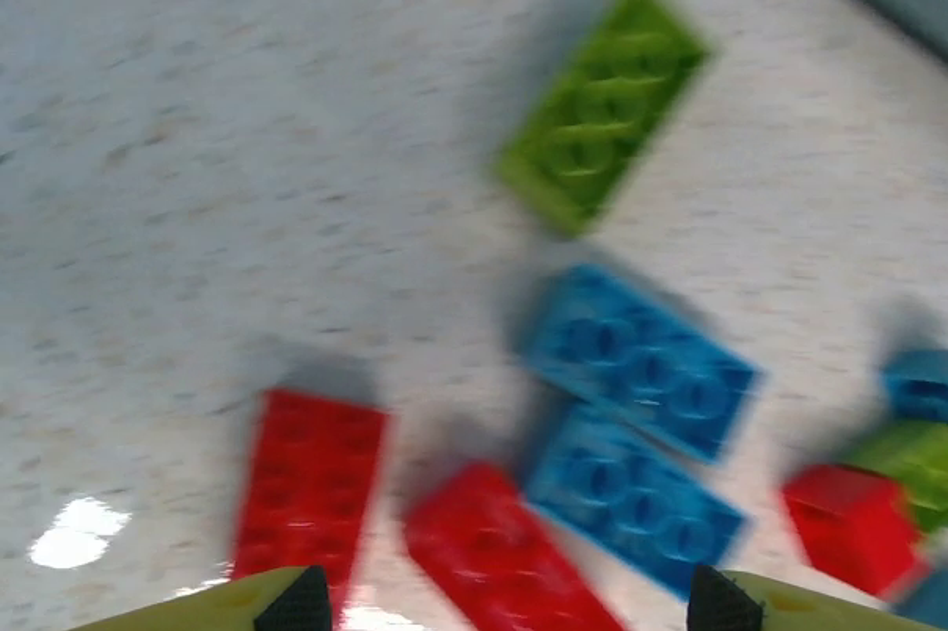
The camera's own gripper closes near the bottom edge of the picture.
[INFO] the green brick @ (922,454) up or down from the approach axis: down
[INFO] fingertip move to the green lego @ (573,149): right: 2 cm; up: 5 cm; forward: 10 cm
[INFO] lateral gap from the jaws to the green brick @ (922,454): right: 13 cm
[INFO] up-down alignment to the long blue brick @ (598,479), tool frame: down: 3 cm
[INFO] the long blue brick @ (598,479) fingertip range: 8 cm
